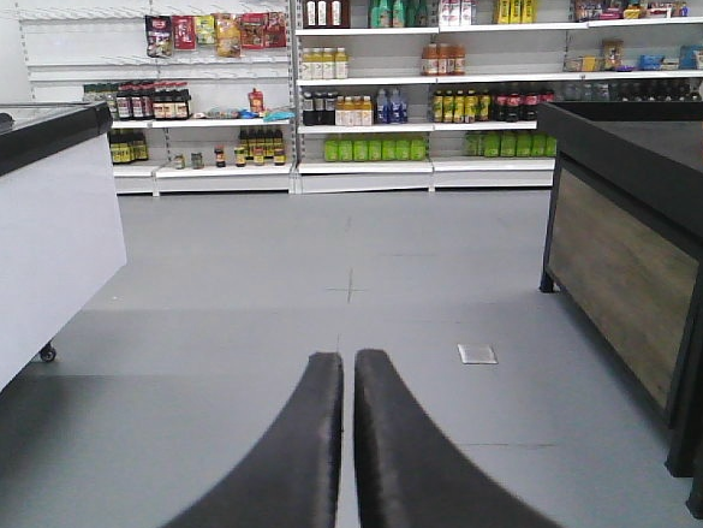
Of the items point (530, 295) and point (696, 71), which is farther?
point (696, 71)

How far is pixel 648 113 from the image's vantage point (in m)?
2.151

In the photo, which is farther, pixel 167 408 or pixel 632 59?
pixel 632 59

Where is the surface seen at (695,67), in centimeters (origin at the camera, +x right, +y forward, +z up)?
(214.0, 373.4, 122.4)

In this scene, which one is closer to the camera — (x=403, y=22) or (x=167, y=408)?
(x=167, y=408)

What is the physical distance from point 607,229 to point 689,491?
736mm

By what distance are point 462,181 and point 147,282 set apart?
83.73 inches

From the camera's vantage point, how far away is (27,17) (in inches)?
151.80

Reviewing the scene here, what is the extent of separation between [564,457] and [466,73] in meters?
2.952

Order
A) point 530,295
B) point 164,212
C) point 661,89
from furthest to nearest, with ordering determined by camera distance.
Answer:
point 661,89, point 164,212, point 530,295

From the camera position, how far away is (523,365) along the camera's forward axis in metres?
1.919

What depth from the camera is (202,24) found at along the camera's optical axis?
383.5 centimetres

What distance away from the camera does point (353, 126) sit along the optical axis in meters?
3.811

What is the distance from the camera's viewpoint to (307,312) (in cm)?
228.8

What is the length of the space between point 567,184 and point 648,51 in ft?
7.728

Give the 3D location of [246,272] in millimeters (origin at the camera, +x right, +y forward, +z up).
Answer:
(-472, 2677, -39)

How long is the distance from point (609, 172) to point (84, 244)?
4.663 feet

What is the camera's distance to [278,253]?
2895 millimetres

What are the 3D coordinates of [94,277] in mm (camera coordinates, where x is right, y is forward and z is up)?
(-727, 1684, -37)

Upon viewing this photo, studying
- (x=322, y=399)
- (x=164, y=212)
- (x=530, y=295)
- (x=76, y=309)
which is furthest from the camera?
(x=164, y=212)

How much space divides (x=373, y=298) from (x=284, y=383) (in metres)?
0.667

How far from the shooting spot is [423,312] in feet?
7.454

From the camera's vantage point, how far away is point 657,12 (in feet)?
11.599
